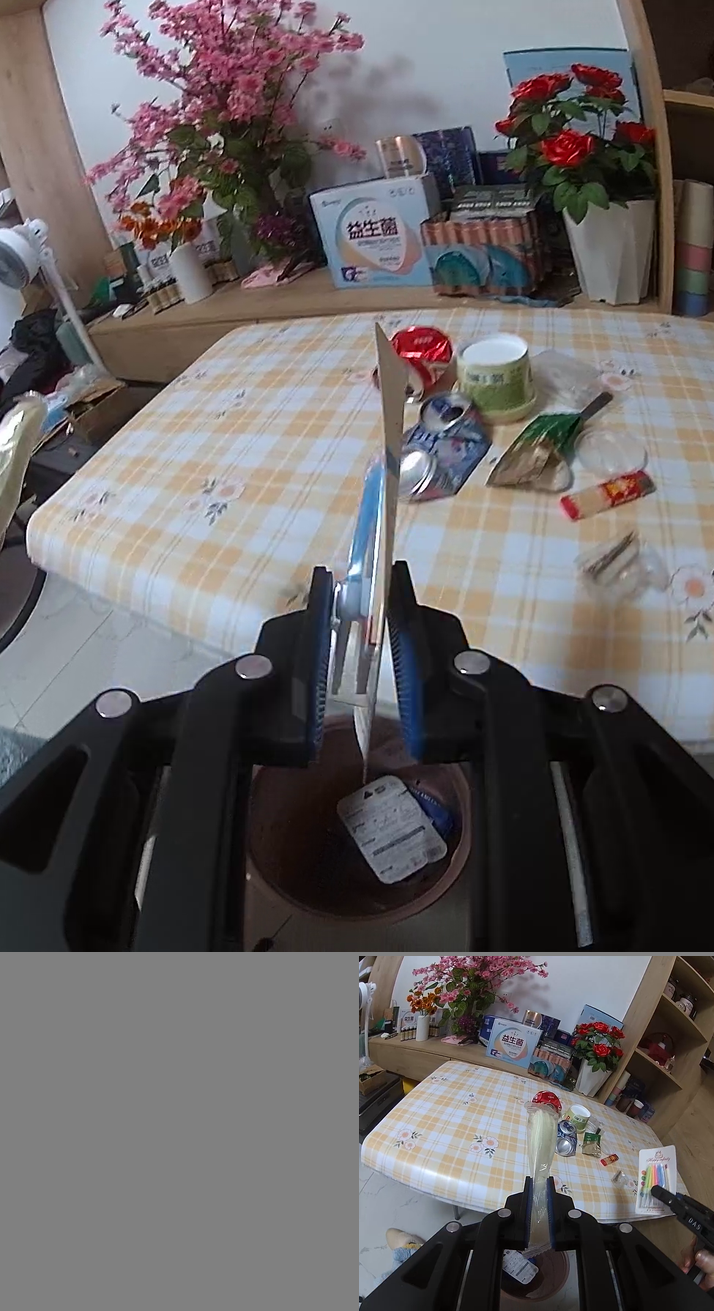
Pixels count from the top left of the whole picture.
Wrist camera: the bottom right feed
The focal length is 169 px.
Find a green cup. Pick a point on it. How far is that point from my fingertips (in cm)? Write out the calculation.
Where the fingertips would meet: at (538, 1181), depth ≈ 13.1 cm
Green cup: at (578, 1117), depth ≈ 50.2 cm
Ahead = object depth - fingertip depth = 50.2 - 13.1 = 37.1 cm
Right of the fingertips ≈ 12.1 cm
Down from the fingertips ≈ -9.6 cm
Straight-line distance = √(ahead² + right² + down²) = √(37.1² + 12.1² + (-9.6)²) = 40.2 cm
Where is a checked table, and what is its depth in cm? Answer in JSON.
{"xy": [452, 1125], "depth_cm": 37.7}
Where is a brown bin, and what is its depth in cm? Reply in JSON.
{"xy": [556, 1275], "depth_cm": 43.3}
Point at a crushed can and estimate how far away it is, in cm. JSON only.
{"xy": [566, 1139], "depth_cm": 47.1}
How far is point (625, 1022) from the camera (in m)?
0.789
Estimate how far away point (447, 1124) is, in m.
0.374
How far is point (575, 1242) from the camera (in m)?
0.063
